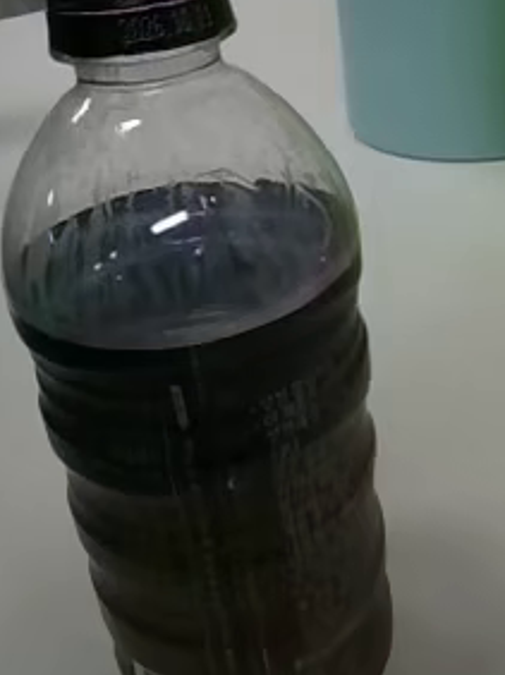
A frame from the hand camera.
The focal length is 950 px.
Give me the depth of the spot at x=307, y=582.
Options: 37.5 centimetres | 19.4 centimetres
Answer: 19.4 centimetres
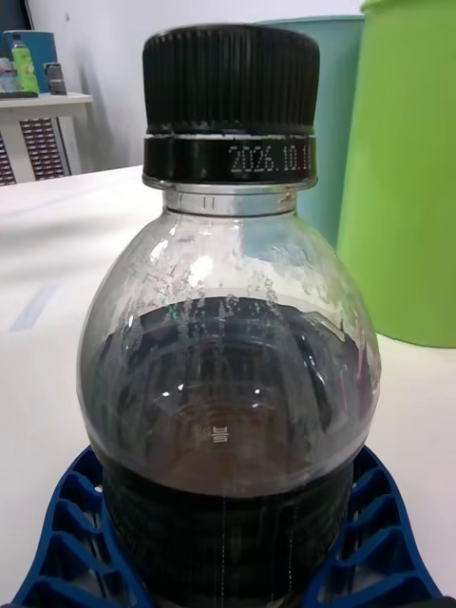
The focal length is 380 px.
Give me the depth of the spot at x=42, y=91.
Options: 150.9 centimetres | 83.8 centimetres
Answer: 150.9 centimetres
